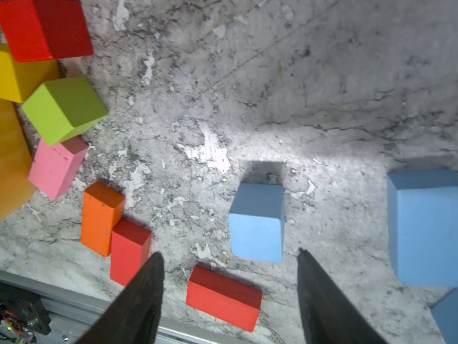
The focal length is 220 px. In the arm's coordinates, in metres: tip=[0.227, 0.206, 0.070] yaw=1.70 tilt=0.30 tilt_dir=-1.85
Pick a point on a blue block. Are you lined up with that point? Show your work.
Blue block: pixel (255, 216)
Going straight down, the gripper lands at: (248, 216)
Offset right in the image: about 0.004 m
Offset up in the image: about 0.000 m
Image right, in the arm's axes = (cos(yaw), sin(yaw)) = (cos(1.70), sin(1.70)) = (-0.129, 0.992)
Image up, in the arm's axes = (-sin(yaw), cos(yaw)) = (-0.992, -0.129)
Move = offset right * image right + offset up * image up = 0.004 * (-0.129, 0.992) + 0.000 * (-0.992, -0.129) = (-0.001, 0.004) m
Goal = tip + move = (0.227, 0.206) + (-0.001, 0.004) = (0.226, 0.210) m
Length of the move = sqrt((-0.001)^2 + 0.004^2) = 0.004 m
Lined up (within 0.02 m)? 0.004 < 0.02, so yes
